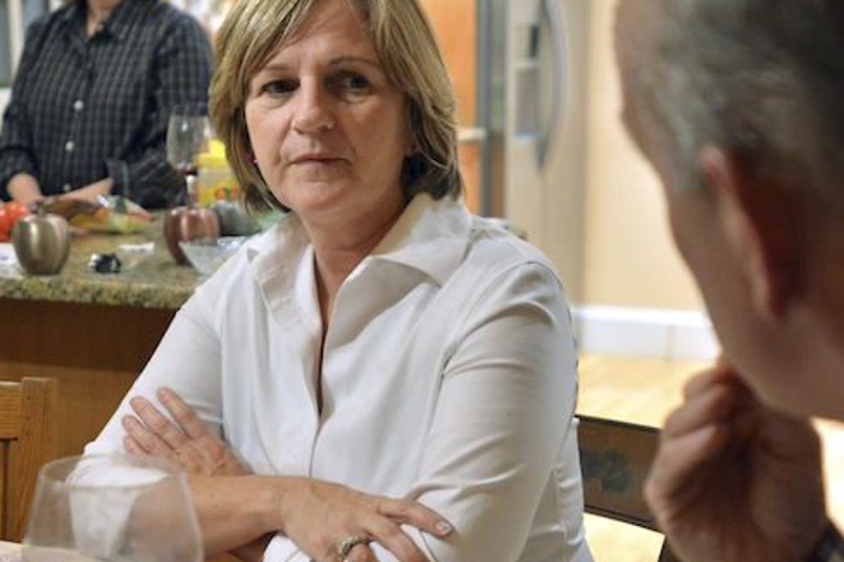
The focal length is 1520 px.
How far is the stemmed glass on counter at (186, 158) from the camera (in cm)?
360.7
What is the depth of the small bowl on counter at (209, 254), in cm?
297.3
